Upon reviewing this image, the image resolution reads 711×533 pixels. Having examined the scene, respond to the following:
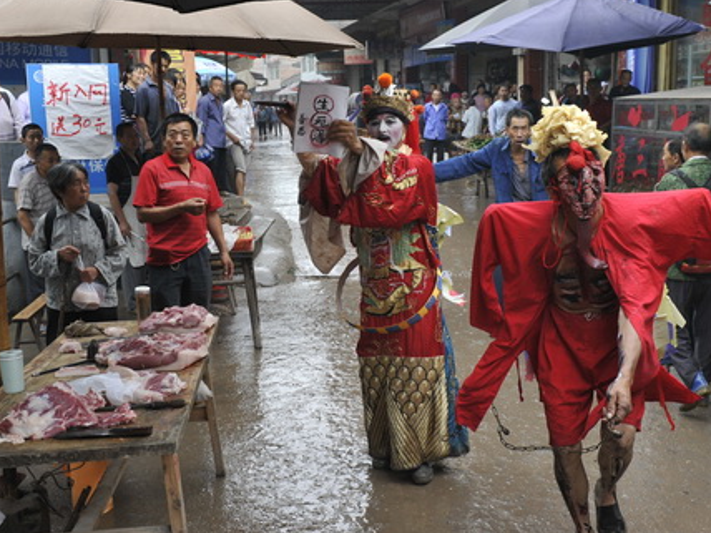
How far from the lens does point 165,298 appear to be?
589 cm

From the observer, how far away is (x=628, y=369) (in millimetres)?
3376

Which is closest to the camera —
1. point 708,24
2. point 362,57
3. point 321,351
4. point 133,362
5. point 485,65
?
point 133,362

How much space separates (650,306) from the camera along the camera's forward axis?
3.49m

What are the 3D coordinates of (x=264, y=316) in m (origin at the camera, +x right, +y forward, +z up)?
(-0.85, 8.40, -0.47)

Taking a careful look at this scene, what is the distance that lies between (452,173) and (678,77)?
10.5m

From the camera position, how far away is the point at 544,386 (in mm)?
3771

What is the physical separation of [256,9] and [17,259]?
3.26 m

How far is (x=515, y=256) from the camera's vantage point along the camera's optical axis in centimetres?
381

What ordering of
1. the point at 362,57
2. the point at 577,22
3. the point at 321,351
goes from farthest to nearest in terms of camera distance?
the point at 362,57 → the point at 577,22 → the point at 321,351

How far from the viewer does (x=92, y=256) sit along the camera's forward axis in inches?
217

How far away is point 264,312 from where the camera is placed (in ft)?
28.0

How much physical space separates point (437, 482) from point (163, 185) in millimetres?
2605

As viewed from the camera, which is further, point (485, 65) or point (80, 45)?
point (485, 65)

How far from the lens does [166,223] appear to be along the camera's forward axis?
5.84 metres

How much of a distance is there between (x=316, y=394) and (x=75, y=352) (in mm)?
2192

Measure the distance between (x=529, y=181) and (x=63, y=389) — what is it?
3.73 meters

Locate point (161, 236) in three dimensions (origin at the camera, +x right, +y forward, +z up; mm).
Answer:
(-1265, 5833, 196)

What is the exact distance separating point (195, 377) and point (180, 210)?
6.87 feet

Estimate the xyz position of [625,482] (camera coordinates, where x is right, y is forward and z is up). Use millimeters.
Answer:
(1412, 4654, -1129)

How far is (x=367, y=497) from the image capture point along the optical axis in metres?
4.56

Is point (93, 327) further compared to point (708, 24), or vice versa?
point (708, 24)

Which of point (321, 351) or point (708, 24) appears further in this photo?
point (708, 24)
